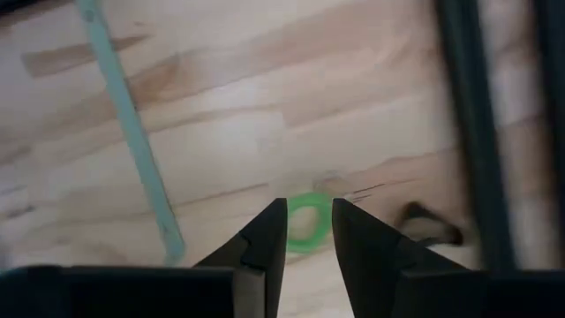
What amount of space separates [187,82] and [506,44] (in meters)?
0.225

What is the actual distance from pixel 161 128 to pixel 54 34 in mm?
106

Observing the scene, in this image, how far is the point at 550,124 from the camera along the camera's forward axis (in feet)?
0.648

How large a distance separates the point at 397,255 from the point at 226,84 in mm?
183

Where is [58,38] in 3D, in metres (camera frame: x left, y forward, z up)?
(0.171, 0.218, 0.093)

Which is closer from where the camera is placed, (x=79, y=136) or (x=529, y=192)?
(x=529, y=192)

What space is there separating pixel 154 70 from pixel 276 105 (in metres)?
0.096

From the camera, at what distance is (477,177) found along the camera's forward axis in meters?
0.210

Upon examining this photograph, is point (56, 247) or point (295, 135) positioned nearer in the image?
point (295, 135)

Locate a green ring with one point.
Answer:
(306, 223)

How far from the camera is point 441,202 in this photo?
218mm

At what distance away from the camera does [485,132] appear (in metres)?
0.202

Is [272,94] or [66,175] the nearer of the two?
[272,94]

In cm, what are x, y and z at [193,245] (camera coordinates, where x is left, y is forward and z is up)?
(7.6, 24.2, -7.0)

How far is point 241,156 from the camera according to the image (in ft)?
0.736

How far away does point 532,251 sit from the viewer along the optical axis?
0.215m

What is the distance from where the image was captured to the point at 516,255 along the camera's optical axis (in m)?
0.213

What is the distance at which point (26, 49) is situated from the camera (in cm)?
22.1
